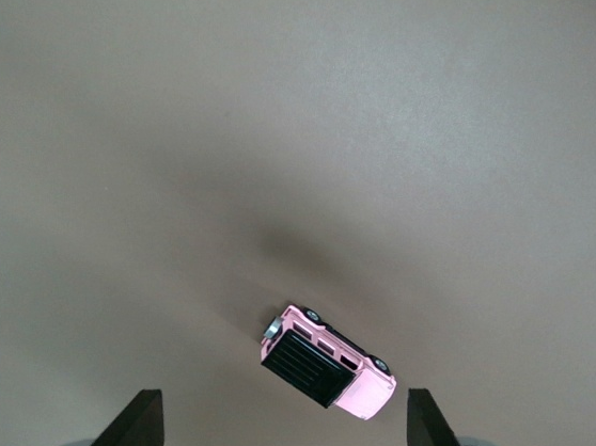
In reality, the pink jeep toy is 6.2 cm wide.
In the real world, the longest dimension of the pink jeep toy is about 12.7 cm.
The pink jeep toy lies at roughly 33.9 cm from the camera.
